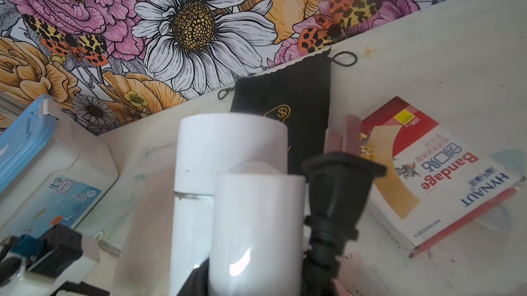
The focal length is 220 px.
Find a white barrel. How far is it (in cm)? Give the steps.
Pixel: (255, 255)
Endpoints: (211, 249), (302, 253)
Apparent size = sqrt((302 - 211)^2 + (253 - 249)^2) = 91 px
Real size ≈ 3.0 cm
Distance from the camera = focal length * real size / apparent size = 220 * 3.0 / 91 = 7.3 cm
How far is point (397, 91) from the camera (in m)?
0.314
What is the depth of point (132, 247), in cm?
40.2
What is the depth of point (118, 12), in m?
0.428
